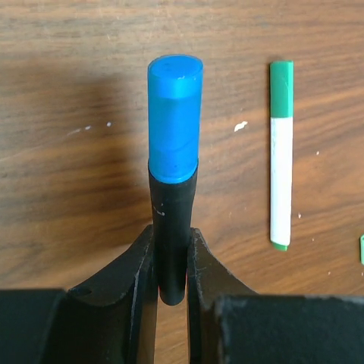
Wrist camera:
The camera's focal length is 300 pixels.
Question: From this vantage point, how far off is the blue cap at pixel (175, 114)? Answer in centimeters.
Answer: Roughly 8.0 centimeters from the viewpoint.

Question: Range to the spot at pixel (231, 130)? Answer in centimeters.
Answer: 16.7 centimeters or so.

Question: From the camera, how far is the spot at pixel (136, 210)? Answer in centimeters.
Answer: I'd say 16.1 centimeters.

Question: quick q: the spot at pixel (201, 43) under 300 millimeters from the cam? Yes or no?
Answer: Yes.

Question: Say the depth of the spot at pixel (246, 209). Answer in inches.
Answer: It's 7.5 inches away.

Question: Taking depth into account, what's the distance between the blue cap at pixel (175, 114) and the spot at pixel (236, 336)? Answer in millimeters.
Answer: That's roughly 58 millimeters.

